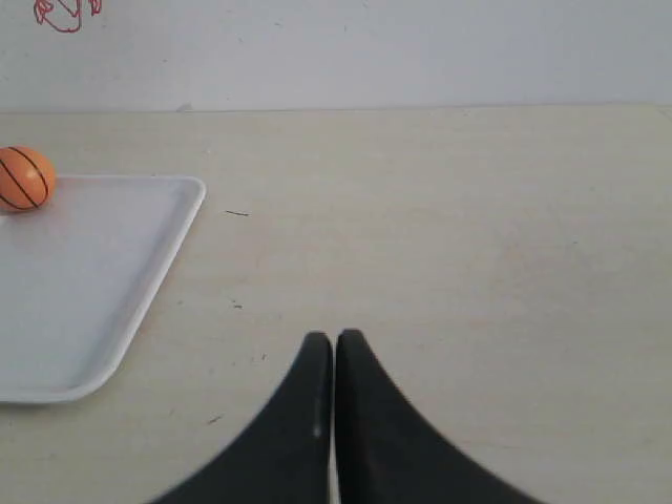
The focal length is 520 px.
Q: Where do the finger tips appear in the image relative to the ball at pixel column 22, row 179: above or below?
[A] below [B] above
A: [A] below
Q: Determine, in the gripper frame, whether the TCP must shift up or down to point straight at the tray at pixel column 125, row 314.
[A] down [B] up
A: [A] down
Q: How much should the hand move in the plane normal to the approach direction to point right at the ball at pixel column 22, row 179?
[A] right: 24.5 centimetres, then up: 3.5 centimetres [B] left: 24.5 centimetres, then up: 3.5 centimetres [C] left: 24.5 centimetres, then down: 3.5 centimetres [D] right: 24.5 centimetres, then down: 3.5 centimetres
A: [C] left: 24.5 centimetres, then down: 3.5 centimetres
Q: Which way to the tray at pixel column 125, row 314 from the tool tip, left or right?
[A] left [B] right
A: [A] left
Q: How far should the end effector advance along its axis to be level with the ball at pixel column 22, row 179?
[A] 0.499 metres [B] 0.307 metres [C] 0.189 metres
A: [B] 0.307 metres
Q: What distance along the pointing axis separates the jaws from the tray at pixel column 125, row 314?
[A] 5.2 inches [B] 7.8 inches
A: [B] 7.8 inches
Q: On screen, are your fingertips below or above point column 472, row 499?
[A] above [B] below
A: [A] above
